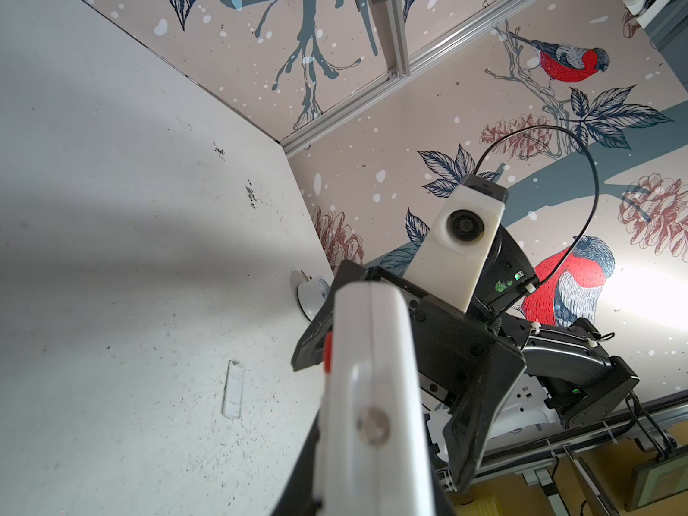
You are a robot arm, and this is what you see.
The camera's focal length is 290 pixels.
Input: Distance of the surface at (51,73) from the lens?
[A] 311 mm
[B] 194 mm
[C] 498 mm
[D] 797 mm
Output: A
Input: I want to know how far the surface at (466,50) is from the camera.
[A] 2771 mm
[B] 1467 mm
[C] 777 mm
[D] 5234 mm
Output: C
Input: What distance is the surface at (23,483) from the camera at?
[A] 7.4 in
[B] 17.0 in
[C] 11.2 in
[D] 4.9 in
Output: A
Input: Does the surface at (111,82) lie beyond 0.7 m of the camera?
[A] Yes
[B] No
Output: B
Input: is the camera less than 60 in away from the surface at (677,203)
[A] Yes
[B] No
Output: A
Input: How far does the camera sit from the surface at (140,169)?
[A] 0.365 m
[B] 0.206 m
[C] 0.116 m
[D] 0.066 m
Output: A
